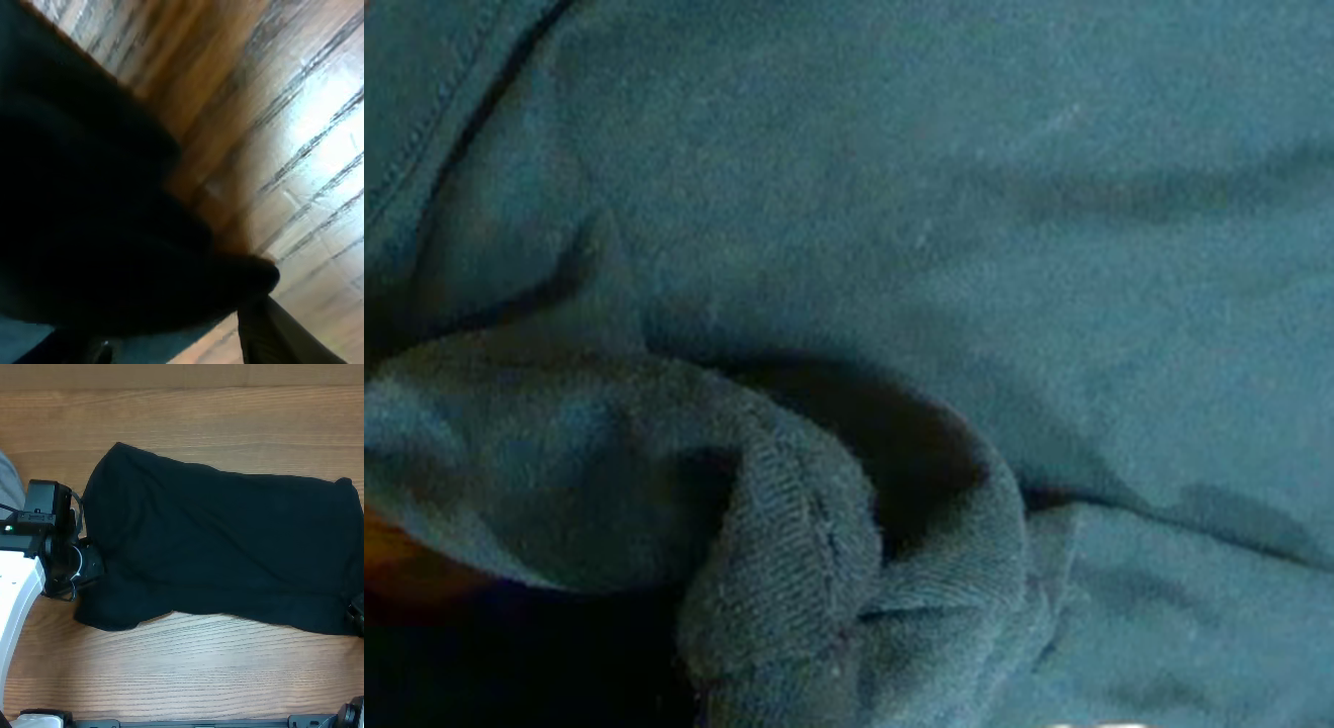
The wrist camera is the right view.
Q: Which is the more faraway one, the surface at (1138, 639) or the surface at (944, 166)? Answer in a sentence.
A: That would be the surface at (1138, 639).
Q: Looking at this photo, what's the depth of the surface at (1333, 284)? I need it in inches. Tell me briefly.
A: 9.8 inches or so.
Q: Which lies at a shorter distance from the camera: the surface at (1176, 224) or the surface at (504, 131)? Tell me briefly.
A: Should be the surface at (504, 131).
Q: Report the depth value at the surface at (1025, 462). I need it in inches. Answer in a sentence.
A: It's roughly 9.1 inches from the lens.
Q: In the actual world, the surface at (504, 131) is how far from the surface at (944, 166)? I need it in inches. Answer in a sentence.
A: That's roughly 3.5 inches.
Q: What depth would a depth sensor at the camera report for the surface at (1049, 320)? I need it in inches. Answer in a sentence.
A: The depth is 8.7 inches.
